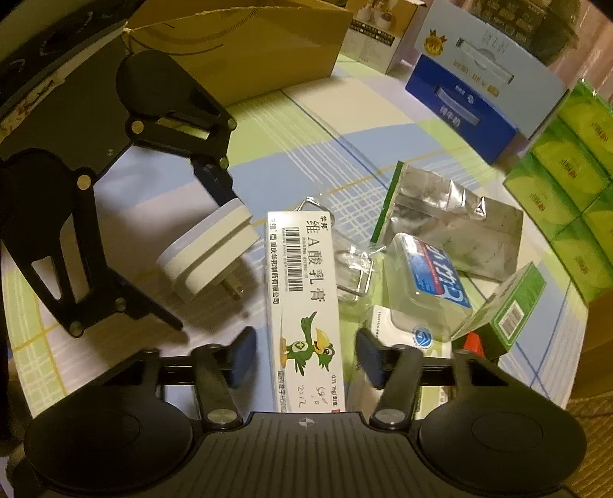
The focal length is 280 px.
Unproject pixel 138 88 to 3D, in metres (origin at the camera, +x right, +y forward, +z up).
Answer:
(-0.067, 0.087, 0.073)

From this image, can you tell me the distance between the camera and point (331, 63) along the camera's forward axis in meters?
0.38

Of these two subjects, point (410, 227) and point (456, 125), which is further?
point (456, 125)

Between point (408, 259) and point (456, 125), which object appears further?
point (456, 125)

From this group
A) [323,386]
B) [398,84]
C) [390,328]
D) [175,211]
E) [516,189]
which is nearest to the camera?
[323,386]

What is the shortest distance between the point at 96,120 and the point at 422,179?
232mm

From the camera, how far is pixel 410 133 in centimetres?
37.0

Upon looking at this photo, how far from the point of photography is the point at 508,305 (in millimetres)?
178

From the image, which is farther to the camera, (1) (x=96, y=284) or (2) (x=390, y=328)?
(2) (x=390, y=328)

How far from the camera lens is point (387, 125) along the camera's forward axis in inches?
14.32

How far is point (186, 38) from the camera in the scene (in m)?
0.19

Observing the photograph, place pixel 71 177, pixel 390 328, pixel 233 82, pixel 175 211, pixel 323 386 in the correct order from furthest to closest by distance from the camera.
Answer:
pixel 233 82 → pixel 175 211 → pixel 390 328 → pixel 323 386 → pixel 71 177

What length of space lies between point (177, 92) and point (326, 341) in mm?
145

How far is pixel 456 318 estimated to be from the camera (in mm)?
174

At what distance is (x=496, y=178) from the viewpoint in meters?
0.38

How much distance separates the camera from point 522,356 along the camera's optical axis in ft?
0.74

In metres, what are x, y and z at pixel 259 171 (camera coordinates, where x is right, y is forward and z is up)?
(-0.041, 0.257, 0.087)

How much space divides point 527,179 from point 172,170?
484 millimetres

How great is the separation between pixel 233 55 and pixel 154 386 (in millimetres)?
320

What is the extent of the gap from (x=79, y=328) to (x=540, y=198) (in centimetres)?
53.2

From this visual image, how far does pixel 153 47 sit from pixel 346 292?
26.5cm

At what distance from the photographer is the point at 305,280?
15.3cm

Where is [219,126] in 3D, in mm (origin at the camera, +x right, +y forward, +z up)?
(-47, 144, 78)
